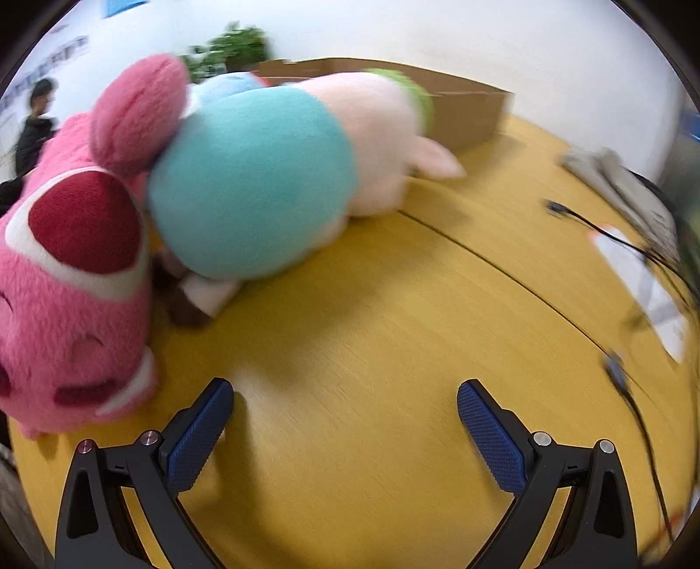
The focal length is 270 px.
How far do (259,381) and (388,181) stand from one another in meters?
0.127

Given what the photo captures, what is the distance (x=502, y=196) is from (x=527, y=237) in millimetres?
58

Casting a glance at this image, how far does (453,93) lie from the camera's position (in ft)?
0.572

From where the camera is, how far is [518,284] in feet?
0.482

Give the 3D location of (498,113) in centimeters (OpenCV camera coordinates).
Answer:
(23.5, -29.2, 28.9)

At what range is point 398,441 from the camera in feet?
0.322

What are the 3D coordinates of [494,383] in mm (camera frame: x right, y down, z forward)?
(71, 40, 111)

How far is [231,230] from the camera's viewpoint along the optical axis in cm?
9.4

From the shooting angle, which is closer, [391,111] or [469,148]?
[391,111]

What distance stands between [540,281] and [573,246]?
0.087m

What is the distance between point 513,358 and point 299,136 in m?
0.144

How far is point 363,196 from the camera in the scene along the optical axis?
0.143 m

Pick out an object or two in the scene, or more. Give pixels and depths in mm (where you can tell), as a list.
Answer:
- pink plush (66, 280)
- teal-and-cream plush (280, 175): 91 mm
- box (464, 114): 212 mm

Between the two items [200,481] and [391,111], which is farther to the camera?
[391,111]

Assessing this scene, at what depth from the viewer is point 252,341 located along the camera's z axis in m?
0.125

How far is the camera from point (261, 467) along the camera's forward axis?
91 mm

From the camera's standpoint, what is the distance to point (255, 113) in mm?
81

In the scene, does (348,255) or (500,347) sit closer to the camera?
(500,347)
